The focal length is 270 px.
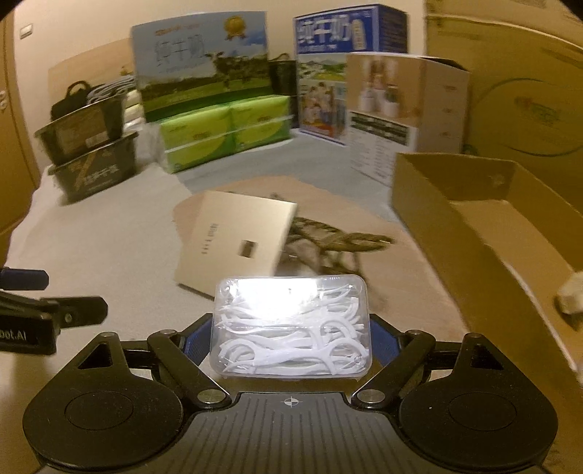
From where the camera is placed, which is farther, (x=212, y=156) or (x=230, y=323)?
(x=212, y=156)

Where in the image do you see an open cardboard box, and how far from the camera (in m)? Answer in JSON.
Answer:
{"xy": [455, 219], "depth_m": 0.175}

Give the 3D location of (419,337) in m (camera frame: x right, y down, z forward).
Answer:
(0.046, 0.030, 0.085)

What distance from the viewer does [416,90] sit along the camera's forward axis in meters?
0.24

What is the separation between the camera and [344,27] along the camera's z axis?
0.34 meters

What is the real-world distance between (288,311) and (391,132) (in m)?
0.29

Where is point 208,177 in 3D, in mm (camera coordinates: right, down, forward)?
(-129, -117, 403)

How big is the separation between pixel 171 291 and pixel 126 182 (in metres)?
0.34

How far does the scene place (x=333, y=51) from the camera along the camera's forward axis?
394 millimetres

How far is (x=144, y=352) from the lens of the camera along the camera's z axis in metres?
0.08

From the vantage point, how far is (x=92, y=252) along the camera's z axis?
27.1 centimetres

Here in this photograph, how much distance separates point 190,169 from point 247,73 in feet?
0.77

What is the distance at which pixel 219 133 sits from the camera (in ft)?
1.45

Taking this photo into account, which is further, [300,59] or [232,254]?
[300,59]

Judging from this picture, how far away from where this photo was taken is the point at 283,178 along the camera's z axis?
38.0 cm

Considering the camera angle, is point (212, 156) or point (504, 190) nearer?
point (504, 190)

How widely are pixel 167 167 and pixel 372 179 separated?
13.47 inches

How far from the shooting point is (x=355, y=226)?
0.917ft
